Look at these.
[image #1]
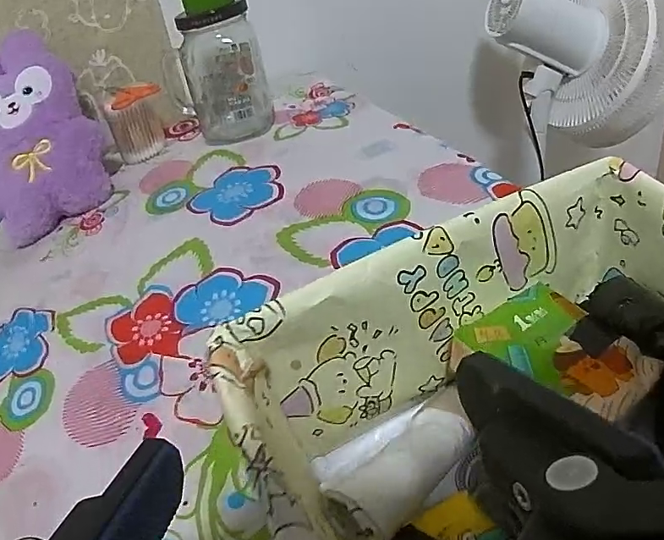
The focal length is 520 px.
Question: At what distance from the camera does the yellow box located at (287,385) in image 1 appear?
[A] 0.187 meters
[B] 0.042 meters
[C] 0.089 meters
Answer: A

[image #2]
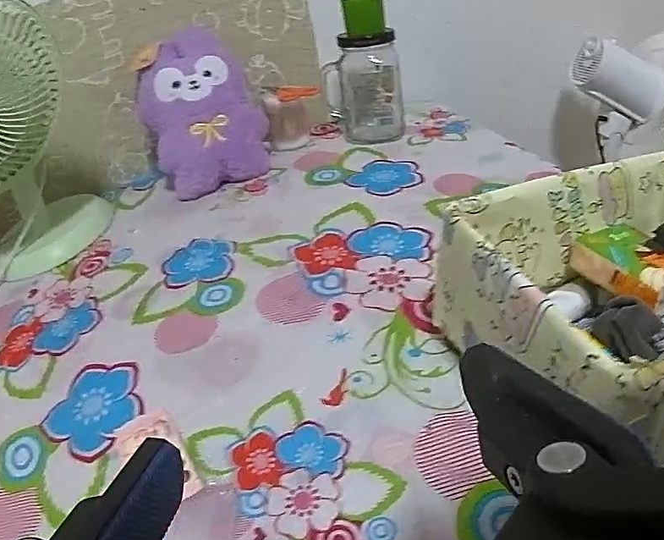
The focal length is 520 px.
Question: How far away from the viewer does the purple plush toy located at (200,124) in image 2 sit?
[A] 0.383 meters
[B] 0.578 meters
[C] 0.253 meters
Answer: B

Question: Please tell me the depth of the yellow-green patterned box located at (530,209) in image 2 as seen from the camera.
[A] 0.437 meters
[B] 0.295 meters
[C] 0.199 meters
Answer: B

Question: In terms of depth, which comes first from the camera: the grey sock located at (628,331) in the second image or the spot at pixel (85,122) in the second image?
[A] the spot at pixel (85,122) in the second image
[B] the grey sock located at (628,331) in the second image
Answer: B

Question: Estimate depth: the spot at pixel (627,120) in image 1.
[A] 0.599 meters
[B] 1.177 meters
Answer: A

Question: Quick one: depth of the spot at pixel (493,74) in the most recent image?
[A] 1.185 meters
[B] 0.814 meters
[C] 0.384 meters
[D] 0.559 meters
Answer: B

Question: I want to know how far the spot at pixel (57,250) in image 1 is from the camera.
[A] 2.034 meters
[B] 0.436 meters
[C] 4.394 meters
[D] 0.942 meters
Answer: B

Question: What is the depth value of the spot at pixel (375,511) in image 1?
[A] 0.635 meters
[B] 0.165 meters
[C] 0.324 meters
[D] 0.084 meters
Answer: B

